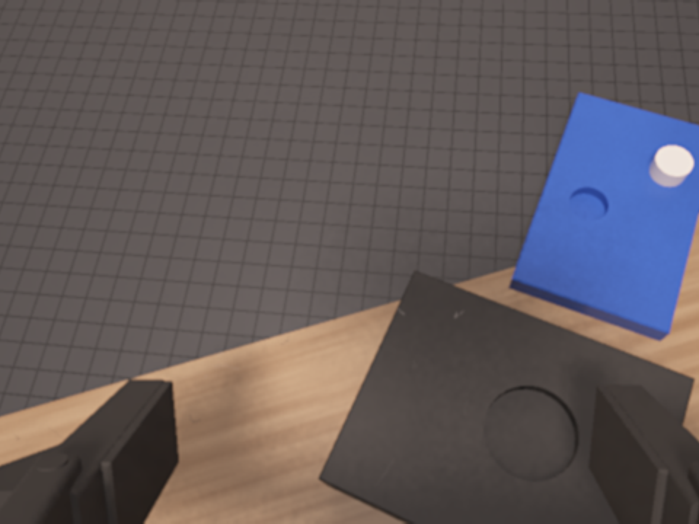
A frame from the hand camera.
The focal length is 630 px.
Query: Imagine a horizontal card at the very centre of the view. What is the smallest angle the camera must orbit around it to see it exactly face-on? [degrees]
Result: 25
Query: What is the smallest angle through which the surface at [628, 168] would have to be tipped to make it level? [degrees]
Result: 0
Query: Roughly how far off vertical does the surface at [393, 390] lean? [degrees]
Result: 90
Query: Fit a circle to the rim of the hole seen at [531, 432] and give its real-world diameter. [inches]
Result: 1
